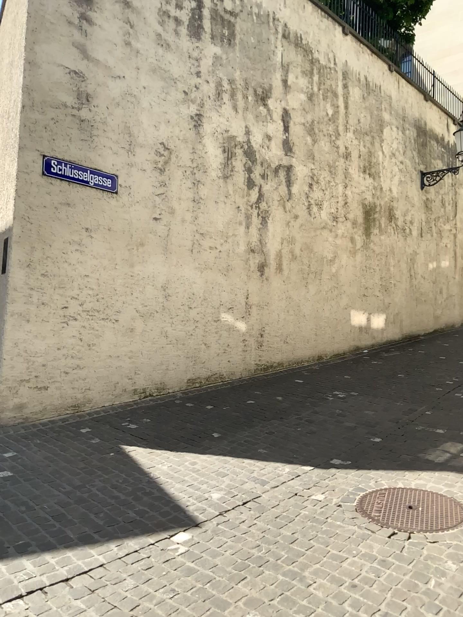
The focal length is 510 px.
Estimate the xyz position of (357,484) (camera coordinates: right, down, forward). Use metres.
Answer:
(0.96, 1.37, 3.97)

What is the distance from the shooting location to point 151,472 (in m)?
4.08

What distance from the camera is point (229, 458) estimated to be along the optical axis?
179 inches

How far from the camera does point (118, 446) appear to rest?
15.0ft

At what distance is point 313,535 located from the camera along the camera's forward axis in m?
3.13

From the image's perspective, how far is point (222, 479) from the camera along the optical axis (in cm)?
405

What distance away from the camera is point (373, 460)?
14.7 ft

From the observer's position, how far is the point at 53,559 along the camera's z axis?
112 inches

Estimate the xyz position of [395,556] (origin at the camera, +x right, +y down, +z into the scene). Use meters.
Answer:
(0.92, 1.41, 2.91)

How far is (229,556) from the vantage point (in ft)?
9.45

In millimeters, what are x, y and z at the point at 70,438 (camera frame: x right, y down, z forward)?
(-1492, 1212, 4723)

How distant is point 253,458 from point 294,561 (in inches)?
69.0

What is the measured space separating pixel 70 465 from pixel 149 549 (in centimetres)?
141

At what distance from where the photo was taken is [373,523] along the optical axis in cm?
330
